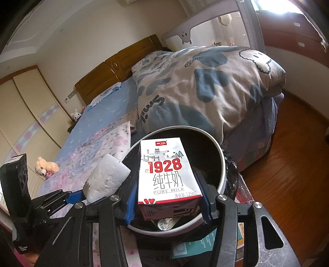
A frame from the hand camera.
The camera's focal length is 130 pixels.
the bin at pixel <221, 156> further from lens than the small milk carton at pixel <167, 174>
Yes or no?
yes

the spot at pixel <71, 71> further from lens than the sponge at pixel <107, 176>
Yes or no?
yes

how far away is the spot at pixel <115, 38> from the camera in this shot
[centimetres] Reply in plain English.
The spot at pixel <115, 38> has a depth from the camera of 155.9 centimetres.

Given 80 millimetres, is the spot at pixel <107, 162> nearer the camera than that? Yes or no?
no

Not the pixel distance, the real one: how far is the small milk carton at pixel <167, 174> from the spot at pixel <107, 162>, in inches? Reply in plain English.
A string stretched from the small milk carton at pixel <167, 174> to the spot at pixel <107, 162> would measure 4.5 inches.

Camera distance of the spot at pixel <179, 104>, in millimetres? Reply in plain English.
Relative to the camera, the spot at pixel <179, 104> sits at a depth of 364 millimetres.

